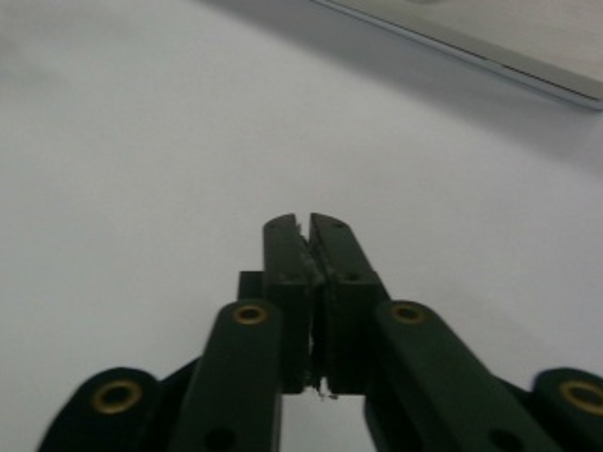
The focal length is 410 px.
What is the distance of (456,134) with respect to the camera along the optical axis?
22.2 cm

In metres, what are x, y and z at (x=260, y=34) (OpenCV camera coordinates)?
(-0.029, -0.134, 0.285)

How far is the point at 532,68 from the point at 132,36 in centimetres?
26.2

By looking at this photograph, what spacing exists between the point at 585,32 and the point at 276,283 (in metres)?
0.25

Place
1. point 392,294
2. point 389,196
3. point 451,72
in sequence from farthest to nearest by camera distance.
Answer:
point 451,72 > point 389,196 > point 392,294

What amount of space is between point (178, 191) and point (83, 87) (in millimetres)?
121

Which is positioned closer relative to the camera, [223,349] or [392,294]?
[223,349]

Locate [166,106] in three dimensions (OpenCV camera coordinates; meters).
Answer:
(-0.085, -0.075, 0.251)

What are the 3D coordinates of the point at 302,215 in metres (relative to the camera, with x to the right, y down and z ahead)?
(0.000, -0.005, 0.203)

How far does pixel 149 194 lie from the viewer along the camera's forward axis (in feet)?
0.70

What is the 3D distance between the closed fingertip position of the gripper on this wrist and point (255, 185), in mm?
108

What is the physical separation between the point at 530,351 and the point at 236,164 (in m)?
0.16

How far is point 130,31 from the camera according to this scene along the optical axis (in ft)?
0.97

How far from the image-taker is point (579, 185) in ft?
0.66

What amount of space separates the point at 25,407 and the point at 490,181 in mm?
231

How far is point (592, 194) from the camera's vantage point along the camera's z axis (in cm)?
19.9

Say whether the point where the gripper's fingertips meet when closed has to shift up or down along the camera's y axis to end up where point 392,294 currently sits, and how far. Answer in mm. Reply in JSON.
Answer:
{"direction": "down", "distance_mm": 23}

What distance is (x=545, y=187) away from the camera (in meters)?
0.20

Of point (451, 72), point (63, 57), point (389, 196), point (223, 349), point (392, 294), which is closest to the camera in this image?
point (223, 349)

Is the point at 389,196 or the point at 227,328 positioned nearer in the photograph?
the point at 227,328

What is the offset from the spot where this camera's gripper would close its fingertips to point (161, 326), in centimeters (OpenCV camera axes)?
(-6.2, 3.8, 6.3)

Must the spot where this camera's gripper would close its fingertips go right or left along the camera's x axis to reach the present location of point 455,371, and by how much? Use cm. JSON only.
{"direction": "right", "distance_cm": 2.2}

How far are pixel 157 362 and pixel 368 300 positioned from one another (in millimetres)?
123

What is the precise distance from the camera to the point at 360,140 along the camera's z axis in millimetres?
225

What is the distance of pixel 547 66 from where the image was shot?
8.76 inches

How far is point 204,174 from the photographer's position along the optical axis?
220 millimetres
